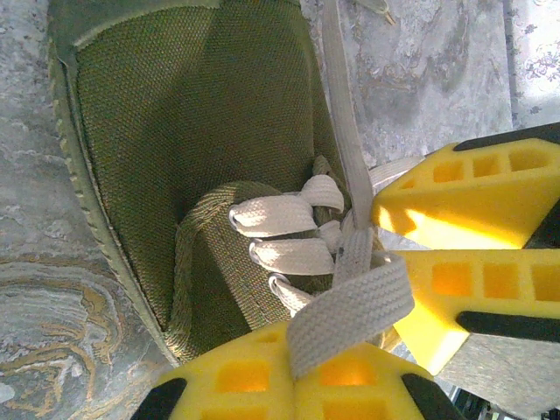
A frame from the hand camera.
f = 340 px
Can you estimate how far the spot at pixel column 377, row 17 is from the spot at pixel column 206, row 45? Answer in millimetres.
173 millimetres
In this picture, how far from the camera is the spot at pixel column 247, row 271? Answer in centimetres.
10.4 centimetres
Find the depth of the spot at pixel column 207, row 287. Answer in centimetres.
10.3 centimetres
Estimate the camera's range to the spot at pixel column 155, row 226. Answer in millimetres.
97 millimetres
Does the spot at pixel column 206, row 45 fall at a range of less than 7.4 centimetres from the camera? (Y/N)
N
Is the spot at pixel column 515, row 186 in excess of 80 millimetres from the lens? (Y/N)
Y
